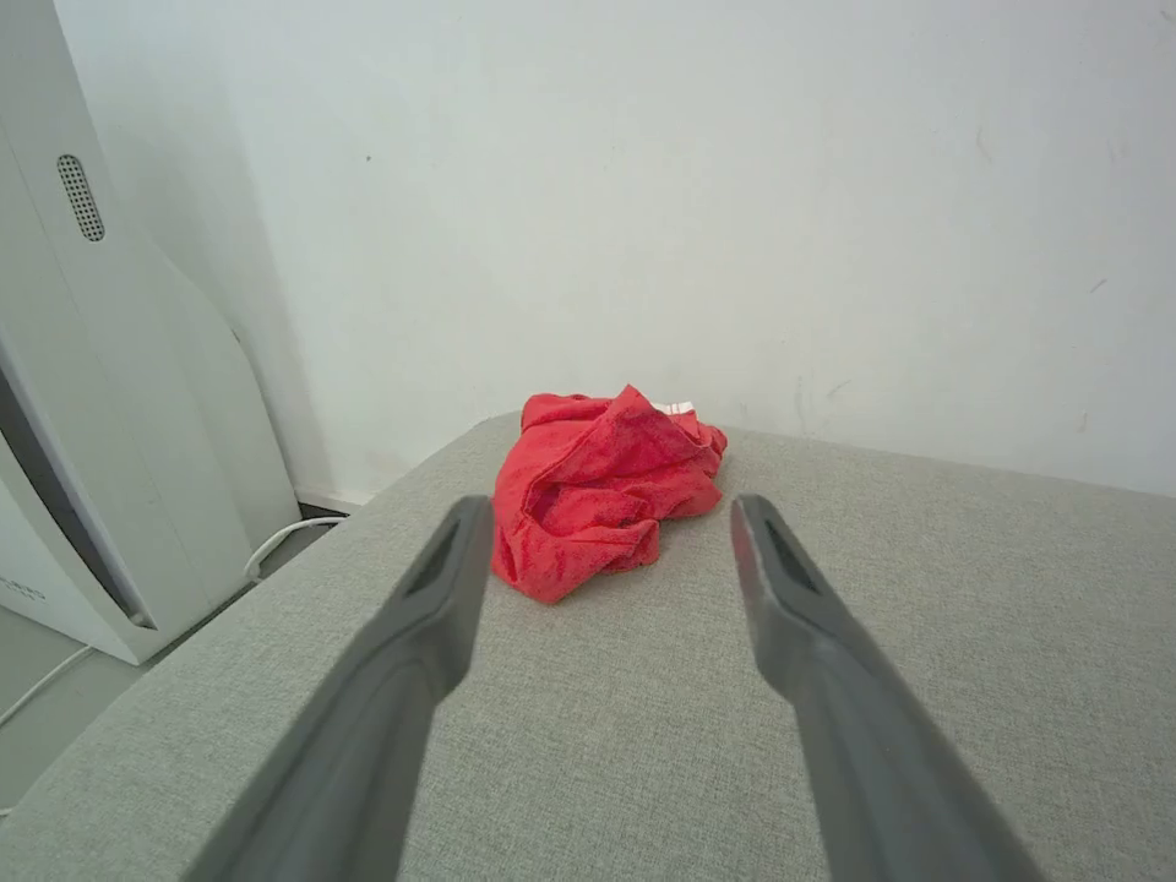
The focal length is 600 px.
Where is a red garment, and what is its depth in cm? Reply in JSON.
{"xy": [613, 463], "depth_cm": 34.7}
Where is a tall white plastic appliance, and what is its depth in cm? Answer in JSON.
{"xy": [63, 426], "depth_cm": 64.4}
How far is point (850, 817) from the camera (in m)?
0.062
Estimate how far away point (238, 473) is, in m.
0.907
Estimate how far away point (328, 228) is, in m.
0.786
